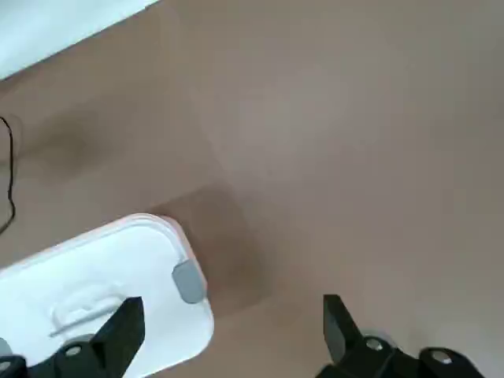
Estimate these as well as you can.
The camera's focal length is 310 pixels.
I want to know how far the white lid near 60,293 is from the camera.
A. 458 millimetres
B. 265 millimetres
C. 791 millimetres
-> A
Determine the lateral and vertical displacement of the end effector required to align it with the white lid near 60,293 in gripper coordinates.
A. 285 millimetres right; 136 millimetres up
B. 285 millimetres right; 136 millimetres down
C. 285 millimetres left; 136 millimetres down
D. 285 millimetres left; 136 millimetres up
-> C
